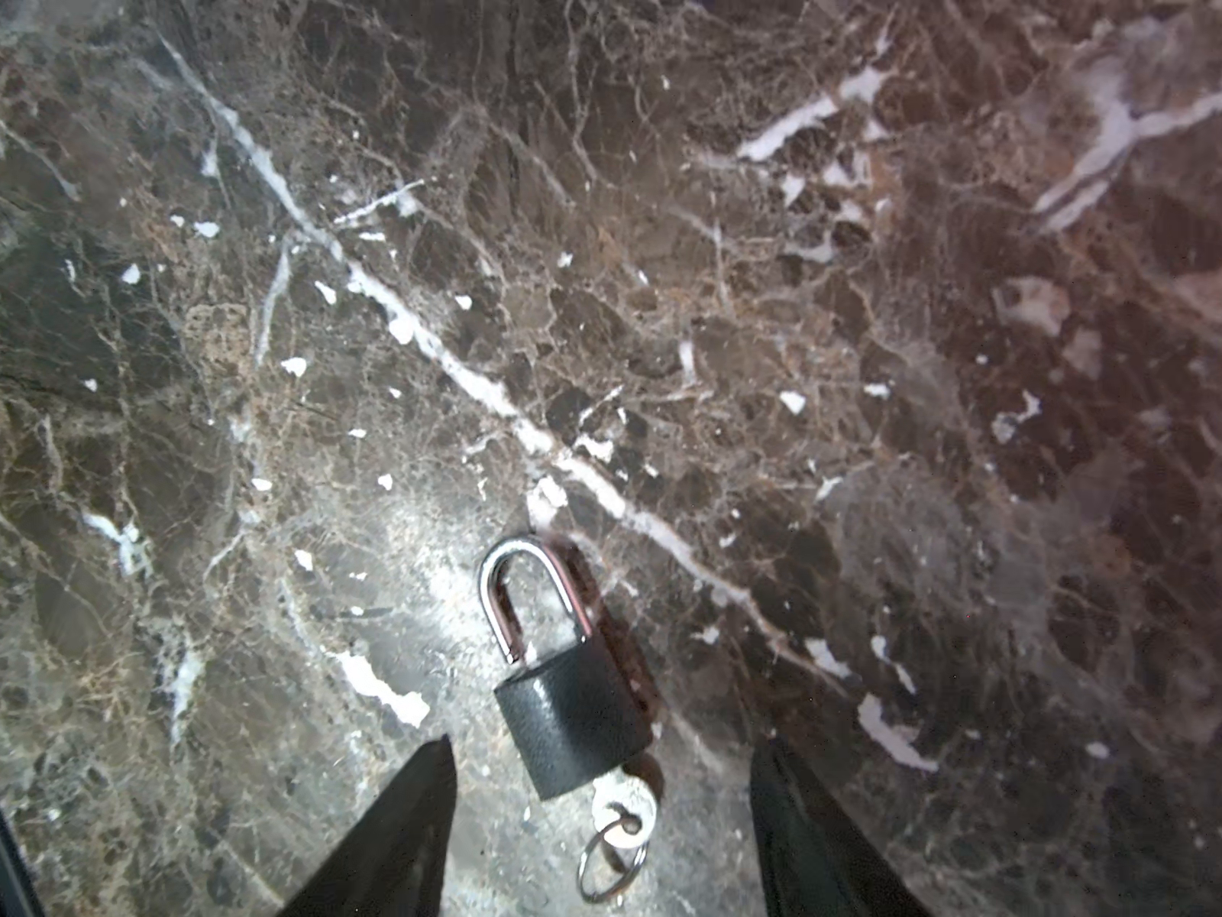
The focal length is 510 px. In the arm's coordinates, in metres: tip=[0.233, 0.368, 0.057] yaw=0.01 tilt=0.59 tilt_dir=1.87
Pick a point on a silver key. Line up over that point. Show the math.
Silver key: at (622, 794)
Spot straight below the gripper: (618, 711)
Gap right in the picture ≈ 0.000 m
Gap up in the picture ≈ -0.023 m
Picture right, in the arm's axes = (cos(yaw), sin(yaw)) = (cos(0.01), sin(0.01)) = (1.000, 0.010)
Picture up, in the arm's axes = (-sin(yaw), cos(yaw)) = (-0.010, 1.000)
Move = gap right × picture right + gap up × picture up = 0.000 × (1.000, 0.010) + (-0.023) × (-0.010, 1.000) = (0.000, -0.023) m
Goal = tip + move = (0.233, 0.368) + (0.000, -0.023) = (0.233, 0.345) m
Length of the move = √(0.000² + (-0.023)²) = 0.023 m
Lined up before moving (within 0.02 m)? 0.023 ≥ 0.02, so no
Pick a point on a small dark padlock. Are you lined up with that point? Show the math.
Small dark padlock: at (571, 714)
Spot straight below the gripper: (618, 711)
Gap right in the picture ≈ -0.011 m
Gap up in the picture ≈ -0.001 m
Picture right, in the arm's axes = (cos(yaw), sin(yaw)) = (cos(0.01), sin(0.01)) = (1.000, 0.010)
Picture up, in the arm's axes = (-sin(yaw), cos(yaw)) = (-0.010, 1.000)
Move = gap right × picture right + gap up × picture up = -0.011 × (1.000, 0.010) + (-0.001) × (-0.010, 1.000) = (-0.011, -0.001) m
Goal = tip + move = (0.233, 0.368) + (-0.011, -0.001) = (0.222, 0.367) m
Length of the move = √((-0.011)² + (-0.001)²) = 0.011 m
Lined up (within 0.02 m)? 0.011 < 0.02, so yes
